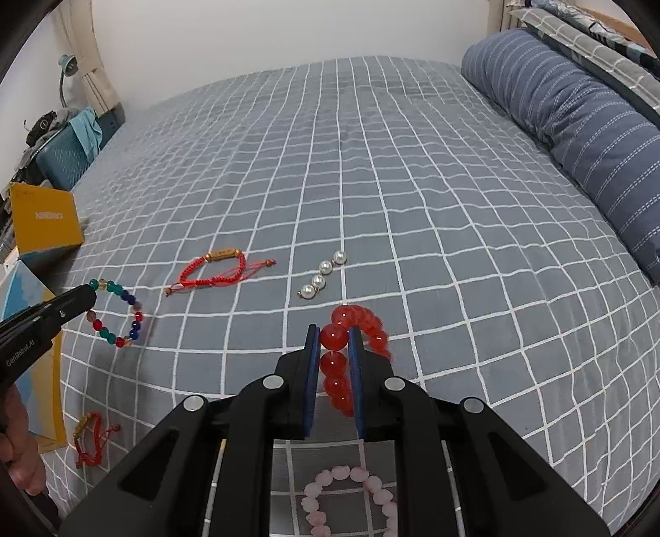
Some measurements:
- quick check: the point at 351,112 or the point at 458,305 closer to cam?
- Looking at the point at 351,112 and the point at 458,305, what sits nearer the lens is the point at 458,305.
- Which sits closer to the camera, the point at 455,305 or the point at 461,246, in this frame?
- In the comparison between the point at 455,305 and the point at 461,246, the closer to the camera is the point at 455,305.
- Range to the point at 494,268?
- The point at 494,268 appears at a camera distance of 0.209 metres.
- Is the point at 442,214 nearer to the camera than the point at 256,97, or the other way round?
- For the point at 256,97 versus the point at 442,214, closer to the camera is the point at 442,214.
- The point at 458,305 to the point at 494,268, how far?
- distance from the point at 458,305 to the point at 494,268 is roughly 0.062 metres
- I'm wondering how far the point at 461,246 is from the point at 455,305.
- Straight-line distance, the point at 455,305 to the point at 461,246: 0.070 metres.
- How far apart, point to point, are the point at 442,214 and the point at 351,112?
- A straight line from the point at 442,214 to the point at 351,112 would be 0.385 metres long.
